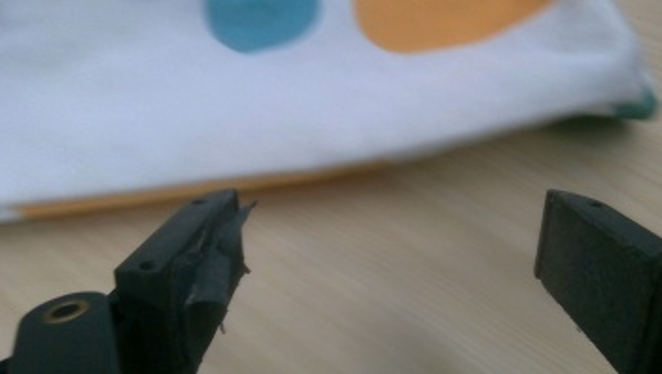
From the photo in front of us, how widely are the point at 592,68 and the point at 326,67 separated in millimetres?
112

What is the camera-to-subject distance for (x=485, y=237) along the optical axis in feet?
0.517

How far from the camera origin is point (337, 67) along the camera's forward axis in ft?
0.590

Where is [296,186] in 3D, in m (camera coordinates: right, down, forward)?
(-0.014, 0.000, 0.172)

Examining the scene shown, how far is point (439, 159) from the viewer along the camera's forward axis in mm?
179

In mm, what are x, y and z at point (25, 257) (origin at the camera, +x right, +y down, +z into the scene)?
(-112, 26, 156)

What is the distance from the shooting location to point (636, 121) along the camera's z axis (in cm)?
19.2

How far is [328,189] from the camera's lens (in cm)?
17.1

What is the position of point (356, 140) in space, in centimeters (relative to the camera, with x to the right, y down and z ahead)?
(1.0, -1.8, 16.0)

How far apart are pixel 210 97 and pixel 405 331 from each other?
122 mm

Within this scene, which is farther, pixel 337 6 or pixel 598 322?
pixel 337 6

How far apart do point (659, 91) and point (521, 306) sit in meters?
0.152

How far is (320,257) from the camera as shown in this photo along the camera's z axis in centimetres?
15.4

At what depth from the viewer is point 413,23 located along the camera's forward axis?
188mm

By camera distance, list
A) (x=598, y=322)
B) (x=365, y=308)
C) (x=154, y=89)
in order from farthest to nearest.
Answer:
(x=154, y=89)
(x=365, y=308)
(x=598, y=322)

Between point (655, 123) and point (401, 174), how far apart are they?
0.131 m

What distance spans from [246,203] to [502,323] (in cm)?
10.5

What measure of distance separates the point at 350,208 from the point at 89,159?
4.09 inches

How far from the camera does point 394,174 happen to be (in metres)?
0.175

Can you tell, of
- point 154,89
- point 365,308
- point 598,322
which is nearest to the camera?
point 598,322

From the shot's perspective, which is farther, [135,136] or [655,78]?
[655,78]

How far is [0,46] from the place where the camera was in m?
0.192
